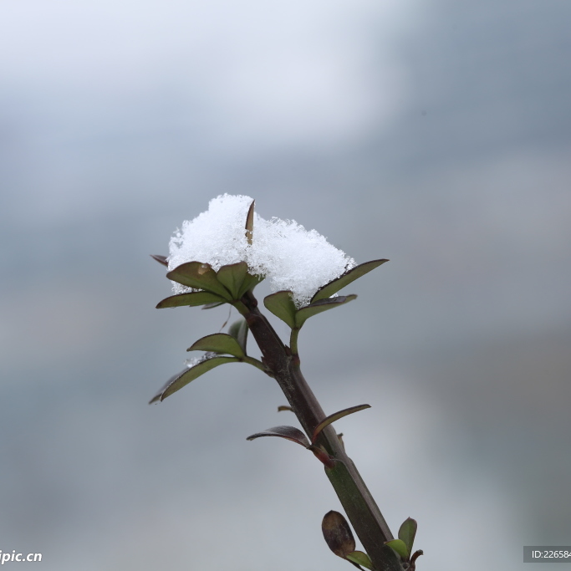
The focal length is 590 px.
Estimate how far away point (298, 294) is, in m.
0.086
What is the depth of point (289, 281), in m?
0.086
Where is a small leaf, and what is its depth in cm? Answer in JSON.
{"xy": [190, 376], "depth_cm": 8.2}
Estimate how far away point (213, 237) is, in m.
0.089
